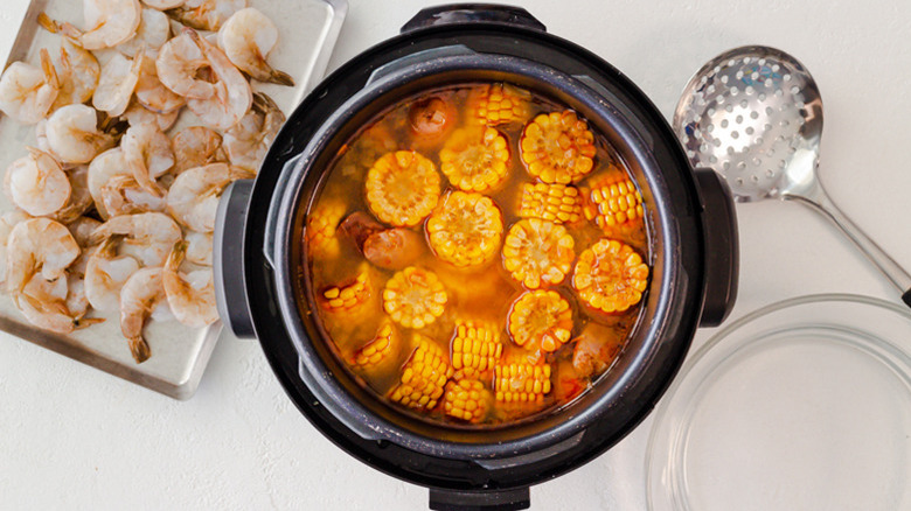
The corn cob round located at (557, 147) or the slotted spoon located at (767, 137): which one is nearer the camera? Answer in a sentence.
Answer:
Between the slotted spoon located at (767, 137) and the corn cob round located at (557, 147), the nearer to the camera turns out to be the corn cob round.
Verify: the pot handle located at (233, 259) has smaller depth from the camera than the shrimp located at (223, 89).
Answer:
yep
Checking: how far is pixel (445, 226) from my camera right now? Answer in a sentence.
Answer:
The image puts pixel (445, 226) at a depth of 59.8 centimeters.
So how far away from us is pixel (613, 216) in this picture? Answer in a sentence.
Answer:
Pixel (613, 216) appears at a camera distance of 58.6 centimeters.
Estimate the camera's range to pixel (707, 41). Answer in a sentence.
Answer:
From the lens, pixel (707, 41) is about 74.8 centimeters away.
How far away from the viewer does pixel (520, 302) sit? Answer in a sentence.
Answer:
Pixel (520, 302) lies at roughly 59.5 centimeters from the camera.
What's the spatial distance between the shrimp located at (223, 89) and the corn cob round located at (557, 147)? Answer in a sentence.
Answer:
The distance of the shrimp located at (223, 89) from the corn cob round located at (557, 147) is about 27.3 centimeters.
